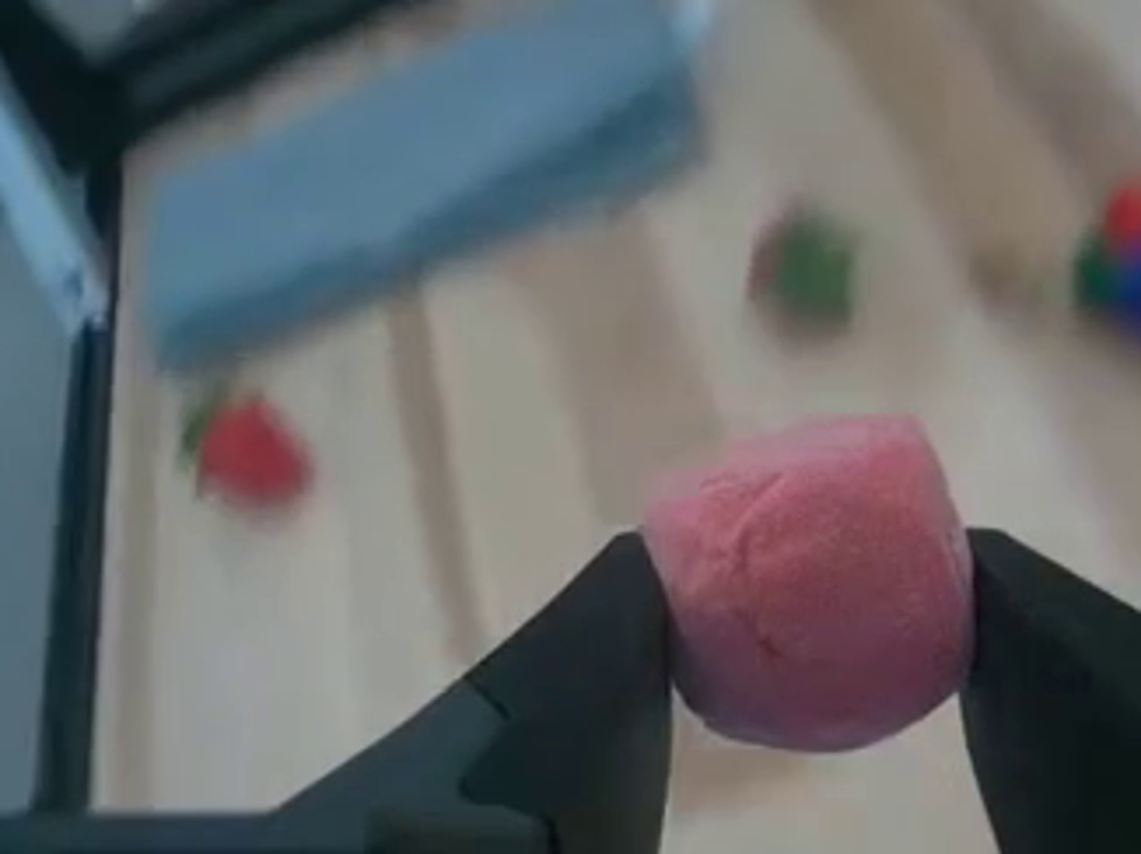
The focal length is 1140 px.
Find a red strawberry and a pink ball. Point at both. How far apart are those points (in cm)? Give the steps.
Red strawberry: pixel (253, 463), depth ≈ 39.1 cm
Pink ball: pixel (806, 533), depth ≈ 9.5 cm
Offset in the image plane ≈ 16.5 cm
Depth offset = 39.1 − 9.5 = 29.6 cm
Total distance = √(offset in the image plane² + depth offset²) = √(16.5² + 29.6²) = 33.9 cm
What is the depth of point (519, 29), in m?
0.479
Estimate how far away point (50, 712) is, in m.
0.379
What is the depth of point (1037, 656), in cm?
8.2
